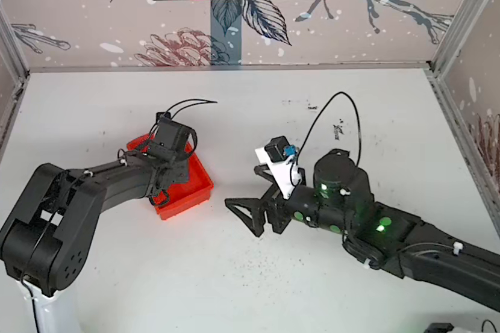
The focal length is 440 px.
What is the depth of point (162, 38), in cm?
121.0
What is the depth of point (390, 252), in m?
0.564
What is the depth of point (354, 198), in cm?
58.4
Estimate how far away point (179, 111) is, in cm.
90.4
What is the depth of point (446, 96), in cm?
123.0
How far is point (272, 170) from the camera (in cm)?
68.1
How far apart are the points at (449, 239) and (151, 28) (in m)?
0.866
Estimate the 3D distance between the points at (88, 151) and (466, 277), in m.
0.817
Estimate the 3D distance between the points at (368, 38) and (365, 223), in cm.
72.2
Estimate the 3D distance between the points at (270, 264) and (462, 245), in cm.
42.8
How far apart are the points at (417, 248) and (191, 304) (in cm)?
45.9
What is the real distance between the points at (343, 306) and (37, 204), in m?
0.620
